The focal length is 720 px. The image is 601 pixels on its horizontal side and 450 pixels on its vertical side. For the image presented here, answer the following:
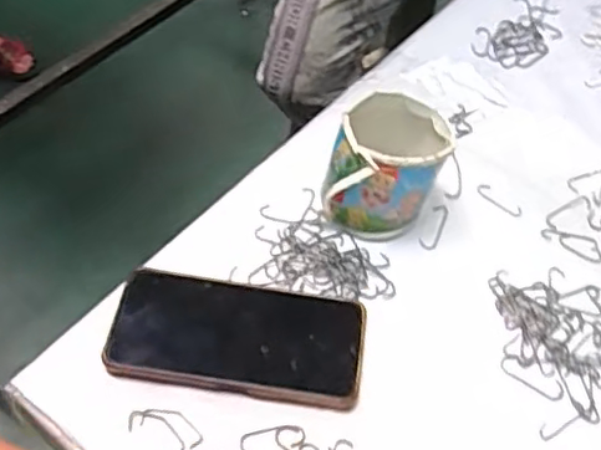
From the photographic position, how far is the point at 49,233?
5.455ft

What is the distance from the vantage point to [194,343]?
1.580 ft

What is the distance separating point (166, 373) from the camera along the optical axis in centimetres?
47.1

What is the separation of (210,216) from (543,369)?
269mm

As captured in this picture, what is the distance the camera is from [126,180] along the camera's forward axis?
1.726m

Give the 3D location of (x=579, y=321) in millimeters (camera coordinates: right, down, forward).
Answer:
(201, 70, 522)

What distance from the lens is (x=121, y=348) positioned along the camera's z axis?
0.478m

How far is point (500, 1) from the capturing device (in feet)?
2.440

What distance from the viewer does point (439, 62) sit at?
688 millimetres

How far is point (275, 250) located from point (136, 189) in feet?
4.047

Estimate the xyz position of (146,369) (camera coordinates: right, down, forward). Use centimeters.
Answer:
(-10.0, 9.4, 47.0)

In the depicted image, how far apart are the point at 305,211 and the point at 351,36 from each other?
1.942 ft

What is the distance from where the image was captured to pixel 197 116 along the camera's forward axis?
5.839 ft

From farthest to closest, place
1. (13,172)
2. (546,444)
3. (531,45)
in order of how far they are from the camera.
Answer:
(13,172) > (531,45) > (546,444)

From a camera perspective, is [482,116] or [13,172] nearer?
[482,116]

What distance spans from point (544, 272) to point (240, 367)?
0.790 ft

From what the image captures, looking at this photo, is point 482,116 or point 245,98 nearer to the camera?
point 482,116

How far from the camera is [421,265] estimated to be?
0.545 m

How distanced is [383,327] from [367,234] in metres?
0.079

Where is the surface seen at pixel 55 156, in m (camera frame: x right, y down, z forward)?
(-0.577, -0.163, 1.703)

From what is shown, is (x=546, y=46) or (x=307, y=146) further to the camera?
(x=546, y=46)

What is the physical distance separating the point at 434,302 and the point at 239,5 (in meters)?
1.735

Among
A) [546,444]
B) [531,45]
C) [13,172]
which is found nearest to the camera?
[546,444]
